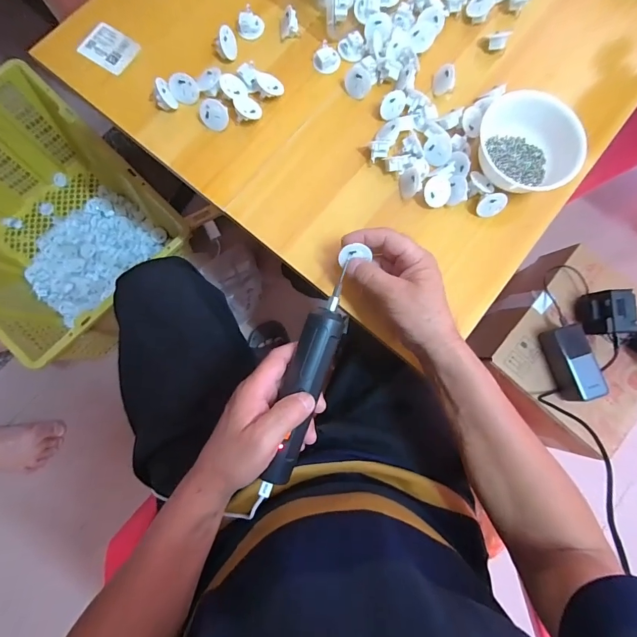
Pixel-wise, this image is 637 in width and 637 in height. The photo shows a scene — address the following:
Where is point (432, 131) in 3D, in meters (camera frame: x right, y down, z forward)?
(0.131, -0.214, 0.435)

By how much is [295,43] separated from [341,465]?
1.670ft

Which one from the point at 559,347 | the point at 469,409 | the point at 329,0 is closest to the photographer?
the point at 469,409

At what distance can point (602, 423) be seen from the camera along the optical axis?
2.240 ft

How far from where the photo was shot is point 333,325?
346mm

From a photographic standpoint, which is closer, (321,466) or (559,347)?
(321,466)

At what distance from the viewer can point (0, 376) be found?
2.706ft

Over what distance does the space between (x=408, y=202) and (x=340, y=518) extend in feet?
1.128

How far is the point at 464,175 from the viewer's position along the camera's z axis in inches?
16.74

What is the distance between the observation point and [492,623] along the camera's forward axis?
0.249m

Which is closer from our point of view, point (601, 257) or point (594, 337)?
point (594, 337)

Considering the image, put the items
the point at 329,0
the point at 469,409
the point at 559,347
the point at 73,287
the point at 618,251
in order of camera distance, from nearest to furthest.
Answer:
the point at 469,409 → the point at 329,0 → the point at 559,347 → the point at 73,287 → the point at 618,251

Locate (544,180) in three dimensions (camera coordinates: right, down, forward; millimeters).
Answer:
(264, -161, 445)

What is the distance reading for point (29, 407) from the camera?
2.641ft

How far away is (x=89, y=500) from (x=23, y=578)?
214mm

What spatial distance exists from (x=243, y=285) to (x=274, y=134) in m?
0.360

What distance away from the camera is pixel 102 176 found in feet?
2.916

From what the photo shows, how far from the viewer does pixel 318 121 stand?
17.95 inches

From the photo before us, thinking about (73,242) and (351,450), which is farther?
(73,242)

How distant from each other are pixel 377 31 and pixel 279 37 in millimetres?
117

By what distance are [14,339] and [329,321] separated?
58.4cm

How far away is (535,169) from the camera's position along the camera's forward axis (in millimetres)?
444

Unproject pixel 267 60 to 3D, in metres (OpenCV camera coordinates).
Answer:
(-0.061, -0.306, 0.451)
